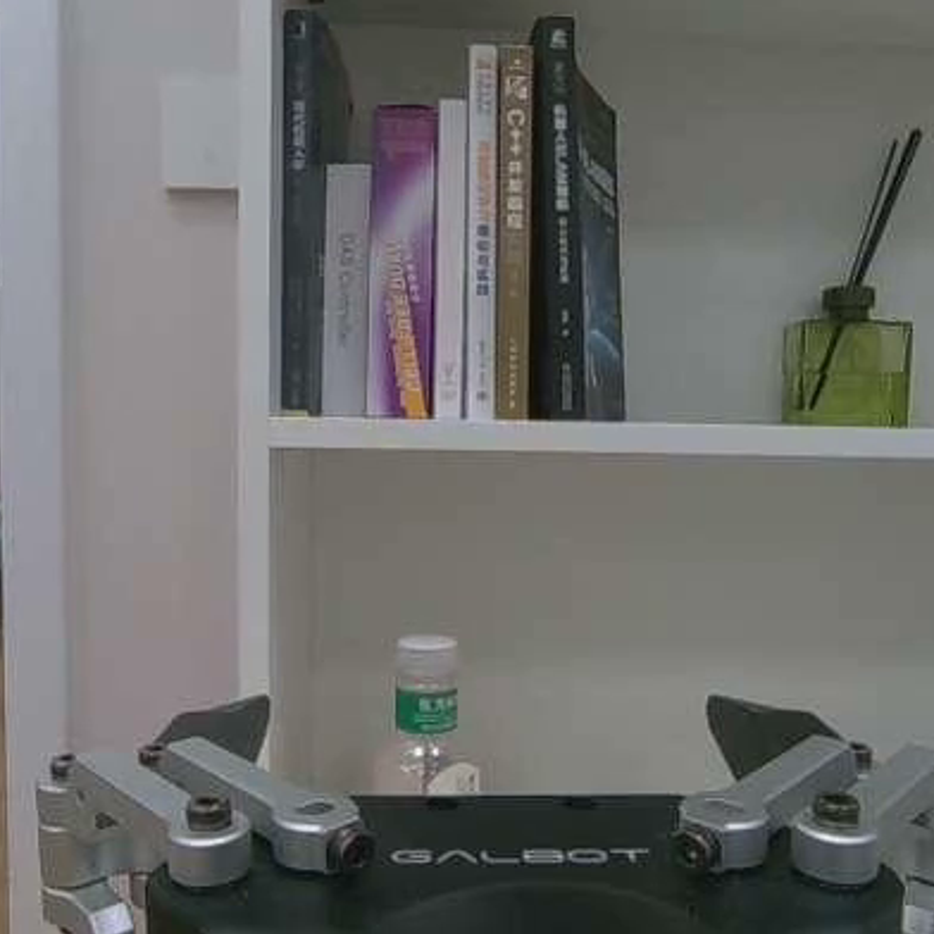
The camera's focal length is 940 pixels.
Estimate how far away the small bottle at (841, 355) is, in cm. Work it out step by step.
True span ≈ 10.0 cm
Opposite edges: (784, 354), (910, 358)
Span in the image = √((910 − 784)² + (358 − 354)²) = 126 px
Distance from the camera = focal length × true span / span in the image = 940 × 10.0 / 126 = 74.6 cm
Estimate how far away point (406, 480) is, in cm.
79.1
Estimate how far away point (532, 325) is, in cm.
60.7
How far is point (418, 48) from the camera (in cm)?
75.8
